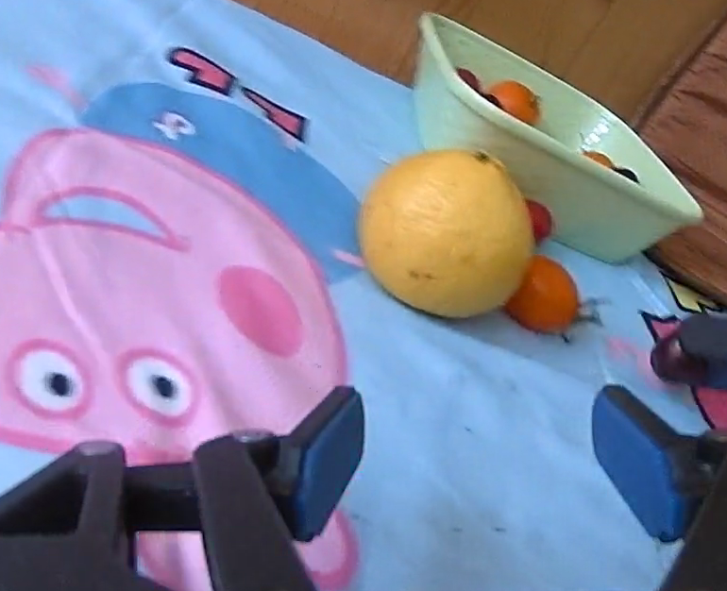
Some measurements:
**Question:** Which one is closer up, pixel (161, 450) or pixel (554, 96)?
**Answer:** pixel (161, 450)

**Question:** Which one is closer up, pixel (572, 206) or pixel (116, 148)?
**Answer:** pixel (116, 148)

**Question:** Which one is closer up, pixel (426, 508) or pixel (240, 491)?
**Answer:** pixel (240, 491)

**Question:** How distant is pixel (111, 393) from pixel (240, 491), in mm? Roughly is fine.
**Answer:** roughly 96 millimetres

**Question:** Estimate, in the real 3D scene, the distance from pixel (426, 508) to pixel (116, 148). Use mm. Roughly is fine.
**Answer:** roughly 163 millimetres

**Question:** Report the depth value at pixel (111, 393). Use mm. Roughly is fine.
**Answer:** roughly 173 millimetres

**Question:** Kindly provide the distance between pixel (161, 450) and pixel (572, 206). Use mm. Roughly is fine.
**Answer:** roughly 247 millimetres

